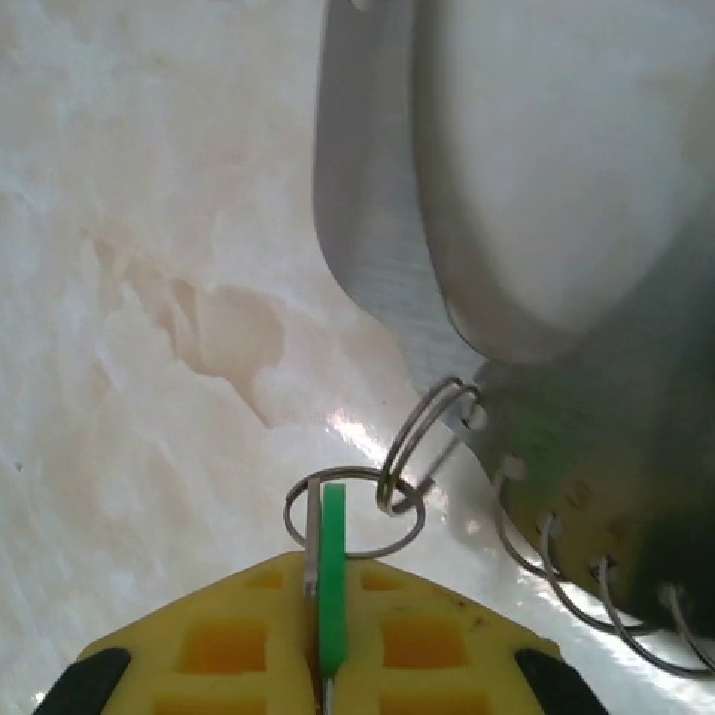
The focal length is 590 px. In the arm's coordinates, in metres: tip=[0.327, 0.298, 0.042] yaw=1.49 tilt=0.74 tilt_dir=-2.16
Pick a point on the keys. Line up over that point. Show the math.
Keys: pixel (332, 536)
Where the gripper would land: (415, 529)
Error right in the image ≈ 0.016 m (as if seen from straight overhead; perspective puts the point's pixel left of the landing spot)
Error up in the image ≈ 0.019 m
Image right, in the arm's axes = (cos(yaw), sin(yaw)) = (cos(1.49), sin(1.49)) = (0.081, 0.997)
Image up, in the arm's axes = (-sin(yaw), cos(yaw)) = (-0.997, 0.081)
Move = error right · image right + error up · image up = 0.016 · (0.081, 0.997) + 0.019 · (-0.997, 0.081) = (-0.018, 0.017) m
Target = tip + move = (0.327, 0.298) + (-0.018, 0.017) = (0.309, 0.315) m
Distance to move = √((-0.018)² + 0.017²) = 0.025 m
Lined up before the move (within 0.02 m)? 0.025 ≥ 0.02, so no
